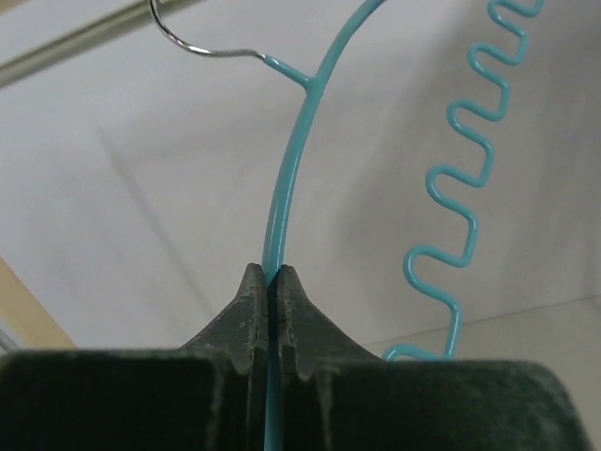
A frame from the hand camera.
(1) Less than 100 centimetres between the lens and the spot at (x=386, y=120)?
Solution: yep
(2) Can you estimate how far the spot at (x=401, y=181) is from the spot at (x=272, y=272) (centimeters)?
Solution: The real-world distance between the spot at (x=272, y=272) and the spot at (x=401, y=181) is approximately 42.0 centimetres.
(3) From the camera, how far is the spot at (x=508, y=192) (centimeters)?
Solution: The camera sees the spot at (x=508, y=192) at a depth of 53.3 centimetres.
